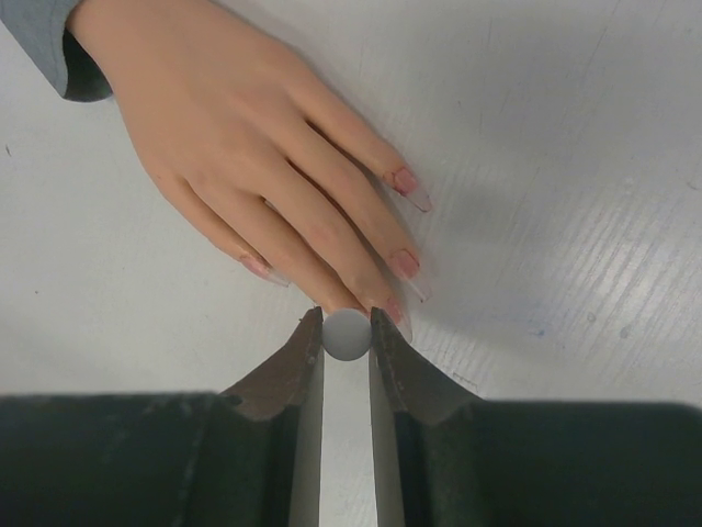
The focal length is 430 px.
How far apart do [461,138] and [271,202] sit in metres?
0.077

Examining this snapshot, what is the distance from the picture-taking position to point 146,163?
7.33 inches

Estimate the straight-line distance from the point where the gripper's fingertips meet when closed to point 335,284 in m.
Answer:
0.033

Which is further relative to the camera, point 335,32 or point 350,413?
point 350,413

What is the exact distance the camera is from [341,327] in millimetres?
132

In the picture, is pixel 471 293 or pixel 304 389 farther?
pixel 471 293

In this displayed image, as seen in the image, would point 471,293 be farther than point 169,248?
No

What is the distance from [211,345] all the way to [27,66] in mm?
191

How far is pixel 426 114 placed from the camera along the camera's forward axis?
0.547ft

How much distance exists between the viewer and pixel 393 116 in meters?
0.171

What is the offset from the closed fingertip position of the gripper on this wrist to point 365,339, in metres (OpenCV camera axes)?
(0.006, 0.004, -0.016)

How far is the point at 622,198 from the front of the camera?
0.483ft

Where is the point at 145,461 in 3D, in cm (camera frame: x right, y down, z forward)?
(-1.5, 1.4, 3.2)

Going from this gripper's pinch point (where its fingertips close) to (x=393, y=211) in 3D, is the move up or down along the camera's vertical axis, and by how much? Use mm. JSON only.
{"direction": "up", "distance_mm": 41}

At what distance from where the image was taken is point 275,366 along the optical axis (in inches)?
3.72

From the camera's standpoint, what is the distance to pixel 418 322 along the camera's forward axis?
182mm

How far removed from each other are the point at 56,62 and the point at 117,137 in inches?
1.82

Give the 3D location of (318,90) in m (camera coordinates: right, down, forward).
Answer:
(-0.013, -0.068, 0.163)

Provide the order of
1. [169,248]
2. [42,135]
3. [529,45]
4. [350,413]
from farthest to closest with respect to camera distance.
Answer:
[42,135] → [169,248] → [350,413] → [529,45]

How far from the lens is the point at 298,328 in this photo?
4.85 inches

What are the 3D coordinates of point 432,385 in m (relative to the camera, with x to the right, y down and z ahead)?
(0.016, 0.023, 0.083)

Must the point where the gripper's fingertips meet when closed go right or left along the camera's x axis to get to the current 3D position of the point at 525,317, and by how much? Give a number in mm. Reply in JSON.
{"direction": "right", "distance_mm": 69}

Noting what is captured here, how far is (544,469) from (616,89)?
154mm

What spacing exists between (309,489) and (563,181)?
0.135 meters

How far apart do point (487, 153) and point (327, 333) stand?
0.300ft

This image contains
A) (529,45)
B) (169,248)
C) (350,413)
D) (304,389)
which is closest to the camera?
(304,389)

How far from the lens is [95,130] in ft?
0.760
